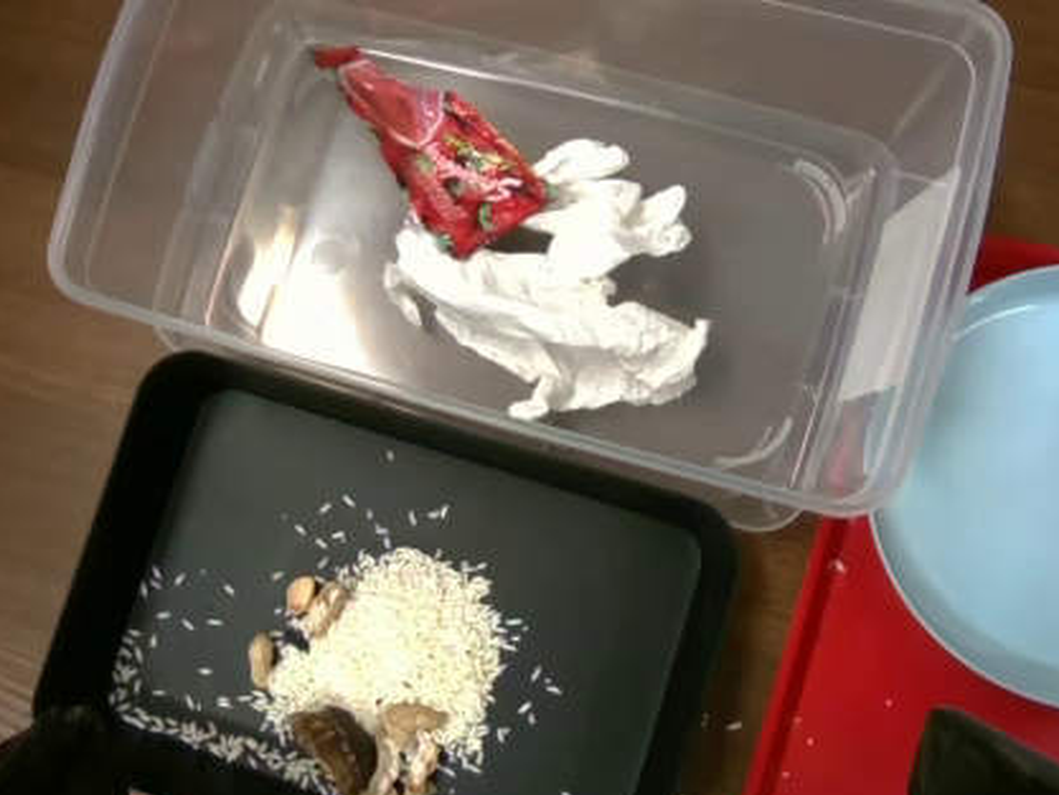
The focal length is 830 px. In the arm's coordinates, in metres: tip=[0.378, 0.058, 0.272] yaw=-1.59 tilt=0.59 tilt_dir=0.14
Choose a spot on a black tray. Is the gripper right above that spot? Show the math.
Black tray: at (605, 554)
Going straight down, the gripper lands at: (583, 614)
Error right in the image ≈ 0.009 m
Error up in the image ≈ 0.027 m
Image right, in the arm's axes = (cos(yaw), sin(yaw)) = (cos(-1.59), sin(-1.59)) = (-0.019, -1.000)
Image up, in the arm's axes = (-sin(yaw), cos(yaw)) = (1.000, -0.019)
Move = error right × image right + error up × image up = 0.009 × (-0.019, -1.000) + 0.027 × (1.000, -0.019) = (0.027, -0.010) m
Target = tip + move = (0.378, 0.058) + (0.027, -0.010) = (0.405, 0.048) m
Length of the move = √(0.027² + (-0.010)²) = 0.029 m
Lined up (within 0.02 m)? 0.029 ≥ 0.02, so no
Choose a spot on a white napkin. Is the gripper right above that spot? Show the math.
White napkin: at (605, 354)
Going straight down, the gripper lands at: (583, 614)
Error right in the image ≈ 0.010 m
Error up in the image ≈ 0.111 m
Image right, in the arm's axes = (cos(yaw), sin(yaw)) = (cos(-1.59), sin(-1.59)) = (-0.019, -1.000)
Image up, in the arm's axes = (-sin(yaw), cos(yaw)) = (1.000, -0.019)
Move = error right × image right + error up × image up = 0.010 × (-0.019, -1.000) + 0.111 × (1.000, -0.019) = (0.111, -0.012) m
Target = tip + move = (0.378, 0.058) + (0.111, -0.012) = (0.489, 0.046) m
Length of the move = √(0.111² + (-0.012)²) = 0.112 m
Lined up (within 0.02 m)? 0.112 ≥ 0.02, so no
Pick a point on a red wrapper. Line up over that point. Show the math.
Red wrapper: at (471, 181)
Going straight down, the gripper lands at: (583, 614)
Error right in the image ≈ -0.049 m
Error up in the image ≈ 0.190 m
Image right, in the arm's axes = (cos(yaw), sin(yaw)) = (cos(-1.59), sin(-1.59)) = (-0.019, -1.000)
Image up, in the arm's axes = (-sin(yaw), cos(yaw)) = (1.000, -0.019)
Move = error right × image right + error up × image up = -0.049 × (-0.019, -1.000) + 0.190 × (1.000, -0.019) = (0.191, 0.045) m
Target = tip + move = (0.378, 0.058) + (0.191, 0.045) = (0.569, 0.103) m
Length of the move = √(0.191² + 0.045²) = 0.196 m
Lined up before the move (within 0.02 m)? 0.196 ≥ 0.02, so no
